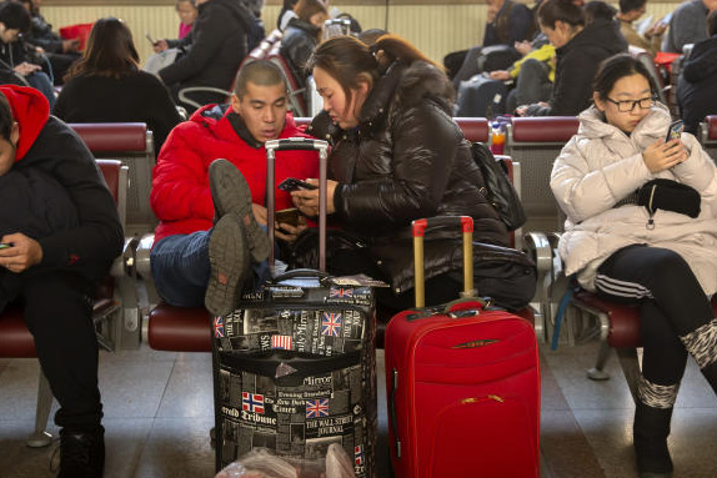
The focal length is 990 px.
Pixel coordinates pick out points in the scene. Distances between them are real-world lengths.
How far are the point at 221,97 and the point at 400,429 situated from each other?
3.98m

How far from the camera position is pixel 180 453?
2.73m

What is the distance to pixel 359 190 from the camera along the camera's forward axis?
259 centimetres

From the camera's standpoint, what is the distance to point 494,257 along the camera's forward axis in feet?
8.33

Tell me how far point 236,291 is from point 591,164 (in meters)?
1.11

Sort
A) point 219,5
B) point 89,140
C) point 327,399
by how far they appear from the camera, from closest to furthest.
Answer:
point 327,399, point 89,140, point 219,5

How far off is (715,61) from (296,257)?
111 inches

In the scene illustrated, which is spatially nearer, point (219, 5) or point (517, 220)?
point (517, 220)

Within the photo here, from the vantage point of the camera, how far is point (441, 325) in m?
2.21

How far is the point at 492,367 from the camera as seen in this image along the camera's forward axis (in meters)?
2.23

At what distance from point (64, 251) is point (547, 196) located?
2.06 m

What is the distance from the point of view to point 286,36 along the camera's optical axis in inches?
219

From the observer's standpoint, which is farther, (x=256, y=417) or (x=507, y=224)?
(x=507, y=224)

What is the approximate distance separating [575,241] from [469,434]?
0.71 metres

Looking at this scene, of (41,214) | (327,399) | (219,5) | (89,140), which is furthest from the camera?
(219,5)

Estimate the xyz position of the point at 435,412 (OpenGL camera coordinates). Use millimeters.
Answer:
(172, -388, -2208)

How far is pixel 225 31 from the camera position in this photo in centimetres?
590

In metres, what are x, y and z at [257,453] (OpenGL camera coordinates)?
(-0.22, -0.47, -2.19)

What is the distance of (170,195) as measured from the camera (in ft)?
9.08

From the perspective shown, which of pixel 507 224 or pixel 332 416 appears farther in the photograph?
pixel 507 224

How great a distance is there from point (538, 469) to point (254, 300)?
80 centimetres

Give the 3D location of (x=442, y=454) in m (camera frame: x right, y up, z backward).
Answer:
(0.19, -0.49, -2.24)

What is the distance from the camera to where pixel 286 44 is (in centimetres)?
550
